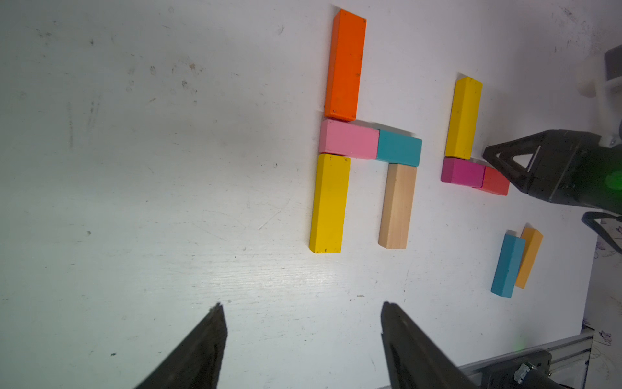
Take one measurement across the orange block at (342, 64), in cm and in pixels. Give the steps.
Physical size ≈ 3.1 cm
Endpoints: (329, 63), (361, 67)
Size in the image = √((361 − 329)² + (67 − 63)²) = 32 px
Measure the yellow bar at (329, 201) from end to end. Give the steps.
Physical size ≈ 8.9 cm
Endpoints: (324, 253), (334, 155)
Size in the image = √((334 − 324)² + (253 − 155)²) = 99 px
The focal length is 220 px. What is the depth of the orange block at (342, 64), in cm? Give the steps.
Distance = focal length × physical size ÷ size in the image = 220 × 3.1 ÷ 32 = 21.3 cm
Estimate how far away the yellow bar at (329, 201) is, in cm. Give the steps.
Distance = focal length × physical size ÷ size in the image = 220 × 8.9 ÷ 99 = 19.8 cm
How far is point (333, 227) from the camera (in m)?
0.21
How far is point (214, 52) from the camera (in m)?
0.17
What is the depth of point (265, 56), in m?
0.19
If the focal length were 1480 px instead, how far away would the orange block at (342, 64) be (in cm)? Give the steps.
Distance = focal length × physical size ÷ size in the image = 1480 × 3.1 ÷ 32 = 143.4 cm
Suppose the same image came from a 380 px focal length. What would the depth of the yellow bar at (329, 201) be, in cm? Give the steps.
Distance = focal length × physical size ÷ size in the image = 380 × 8.9 ÷ 99 = 34.2 cm
